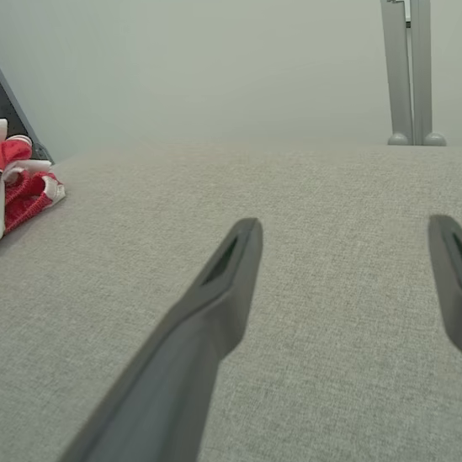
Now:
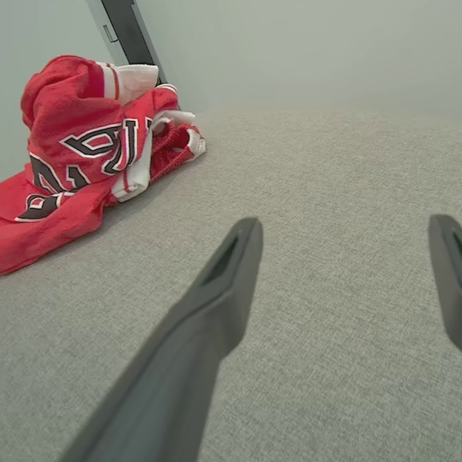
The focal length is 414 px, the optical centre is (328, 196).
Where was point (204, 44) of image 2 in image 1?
[73, 90]
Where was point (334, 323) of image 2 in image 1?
hidden
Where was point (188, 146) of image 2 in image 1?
[45, 192]
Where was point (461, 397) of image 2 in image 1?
[267, 358]
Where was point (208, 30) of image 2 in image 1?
[75, 77]
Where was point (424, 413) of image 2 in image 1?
[238, 376]
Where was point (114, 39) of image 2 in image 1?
out of view
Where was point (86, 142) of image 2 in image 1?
out of view
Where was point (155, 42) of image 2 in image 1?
[16, 93]
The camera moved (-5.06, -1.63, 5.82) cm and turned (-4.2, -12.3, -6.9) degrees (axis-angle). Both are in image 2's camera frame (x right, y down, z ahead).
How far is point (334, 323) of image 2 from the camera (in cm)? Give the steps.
Same point in image 1: hidden, so can't triangulate
Estimated depth ≈ 22.2 cm
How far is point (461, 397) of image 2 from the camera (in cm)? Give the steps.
Same point in image 1: (267, 358)
Lens distortion: small
Without the rotation = (267, 358) rotated by (4.2, 12.3, 6.9) degrees = (340, 319)
Parallax in x = 340 − 461 = -121 px
Pixels from centre = 340 − 328 = 12 px
Depth = (focal length × move right − pixels from centre × move ahead) ÷ parallax = (414 × (-5.06) − 12 × 5.82) ÷ (-121) = (-2094.84 − 69.84) ÷ (-121) = -2164.68 ÷ (-121) = 17.9 cm
